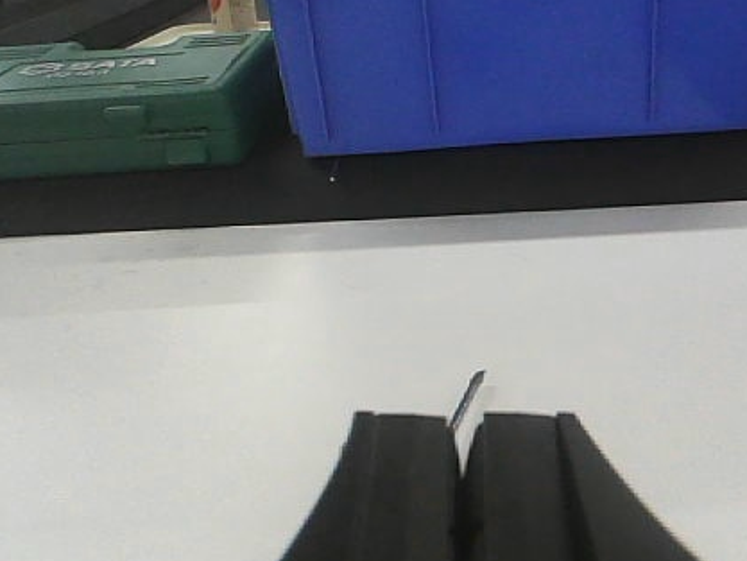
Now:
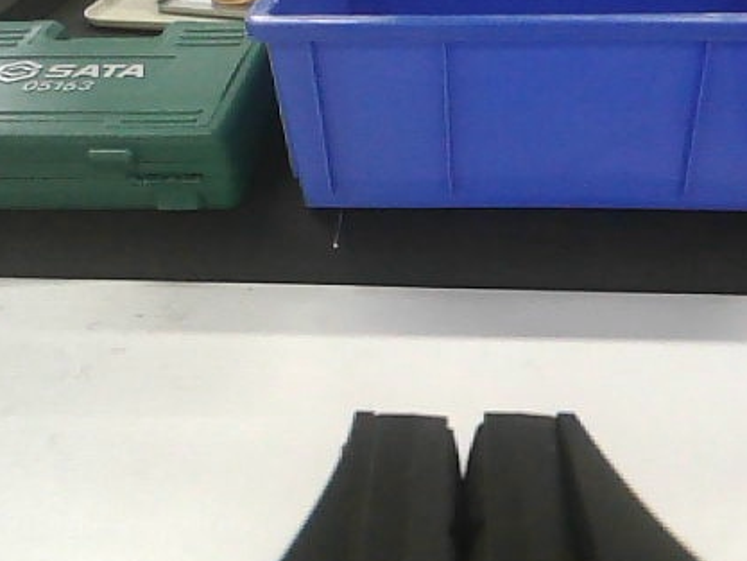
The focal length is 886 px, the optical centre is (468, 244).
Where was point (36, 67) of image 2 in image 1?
[59, 65]
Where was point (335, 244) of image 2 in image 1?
[332, 184]
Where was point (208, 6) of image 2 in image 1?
hidden
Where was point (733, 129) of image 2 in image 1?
[688, 47]
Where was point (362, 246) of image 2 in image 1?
[357, 187]
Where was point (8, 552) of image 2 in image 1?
[23, 398]
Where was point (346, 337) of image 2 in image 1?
[344, 250]
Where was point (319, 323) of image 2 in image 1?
[318, 243]
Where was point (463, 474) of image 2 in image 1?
on the gripper
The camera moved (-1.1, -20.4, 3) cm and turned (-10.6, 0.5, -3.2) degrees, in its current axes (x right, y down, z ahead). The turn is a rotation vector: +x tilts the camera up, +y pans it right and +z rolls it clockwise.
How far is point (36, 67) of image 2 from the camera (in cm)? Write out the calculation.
Match in image 1: (59, 65)
Lens distortion: small
Without the rotation = (59, 65) rotated by (10.6, -0.5, 3.2) degrees = (41, -140)
Disparity in y = -140 - 67 = -207 px
Pixels from centre = -140 - 244 = -384 px
Depth = (focal length × move down - pixels from centre × move ahead) / disparity = (886 × (-20.4) - (-384) × 3) / (-207) = (-18074.4 - (-1152)) / (-207) = -16922.4 / (-207) = 81.8 cm
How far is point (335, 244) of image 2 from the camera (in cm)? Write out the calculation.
Match in image 1: (332, 184)
Lens distortion: small
Without the rotation = (332, 184) rotated by (10.6, -0.5, 3.2) degrees = (328, 7)
Disparity in y = 7 - 244 = -237 px
Pixels from centre = 7 - 244 = -237 px
Depth = (focal length × move down - pixels from centre × move ahead) / disparity = (886 × (-20.4) - (-237) × 3) / (-237) = (-18074.4 - (-711)) / (-237) = -17363.4 / (-237) = 73.3 cm
